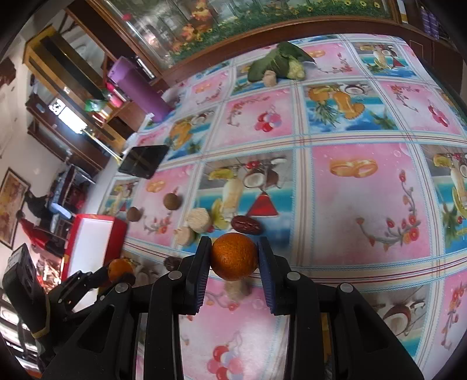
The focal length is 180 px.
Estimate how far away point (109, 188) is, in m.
0.38
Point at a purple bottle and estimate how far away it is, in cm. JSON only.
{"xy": [122, 73], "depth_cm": 30.2}
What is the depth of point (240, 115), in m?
0.28
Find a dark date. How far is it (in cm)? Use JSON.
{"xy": [244, 224], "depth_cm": 16.6}
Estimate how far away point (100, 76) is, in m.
1.32
